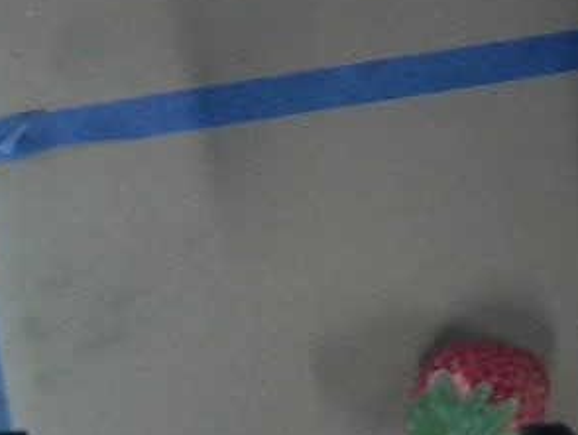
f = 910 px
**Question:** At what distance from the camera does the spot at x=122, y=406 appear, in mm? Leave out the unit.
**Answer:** 233

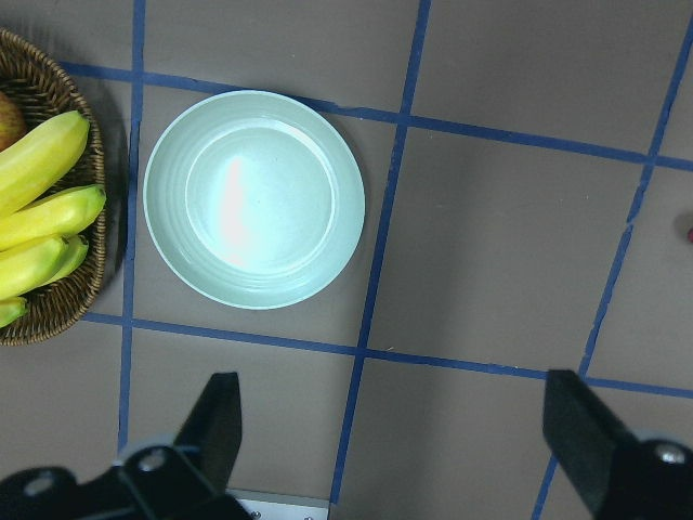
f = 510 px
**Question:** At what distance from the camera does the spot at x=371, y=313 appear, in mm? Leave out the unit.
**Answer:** 511

